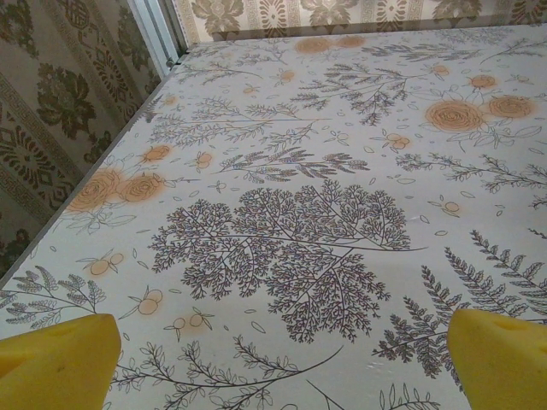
Is the camera closer to the point at (415,108) than to the point at (323,364)?
A. No B. Yes
Answer:
A. No
Now determine: the point at (479,285) or the point at (340,16), which is farther from the camera?
A. the point at (340,16) B. the point at (479,285)
Answer:
A. the point at (340,16)
Between the point at (415,108) and the point at (340,16), how far is it?
A. 59.5 centimetres B. 101.5 centimetres C. 20.4 centimetres D. 34.8 centimetres
Answer:
C. 20.4 centimetres
What's the camera's distance to the point at (159,242)?
A. 21.1 centimetres B. 34.3 centimetres
Answer:
A. 21.1 centimetres
What is the depth value of the point at (386,155)?
A. 12.4 centimetres B. 23.3 centimetres
Answer:
B. 23.3 centimetres
